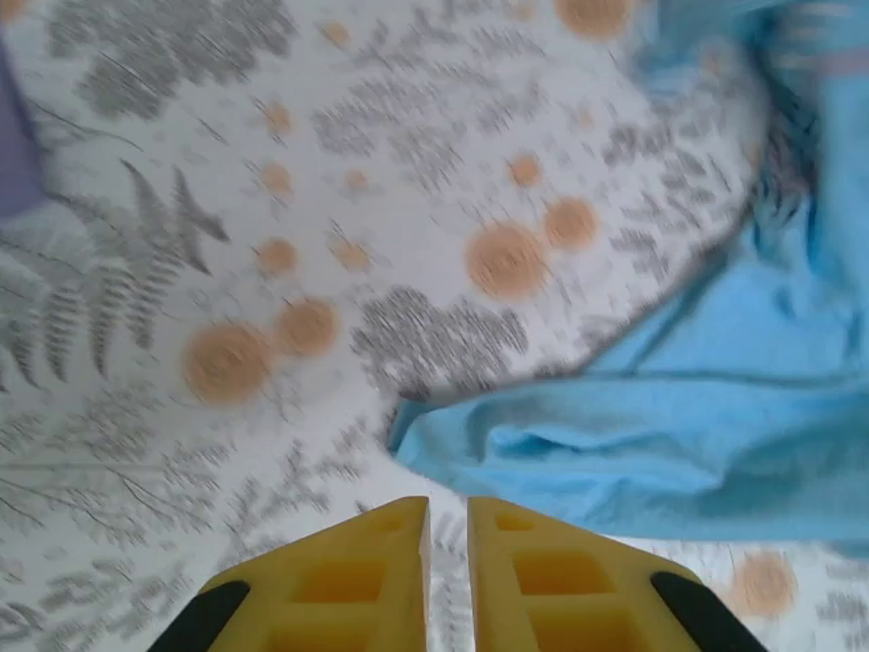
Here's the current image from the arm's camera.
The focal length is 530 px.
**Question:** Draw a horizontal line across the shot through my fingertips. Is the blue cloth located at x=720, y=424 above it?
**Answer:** Yes.

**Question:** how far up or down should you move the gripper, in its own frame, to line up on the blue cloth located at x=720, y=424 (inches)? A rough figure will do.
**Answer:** It's 3 in down in the gripper's frame.

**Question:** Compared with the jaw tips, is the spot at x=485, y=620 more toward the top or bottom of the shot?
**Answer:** The spot at x=485, y=620 is closer to the bottom edge than the jaw tips.

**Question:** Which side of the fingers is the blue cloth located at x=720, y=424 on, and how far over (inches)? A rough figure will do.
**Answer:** It's 5 in right.

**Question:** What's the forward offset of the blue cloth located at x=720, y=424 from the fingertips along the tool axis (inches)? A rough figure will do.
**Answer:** Approximately 6 in.

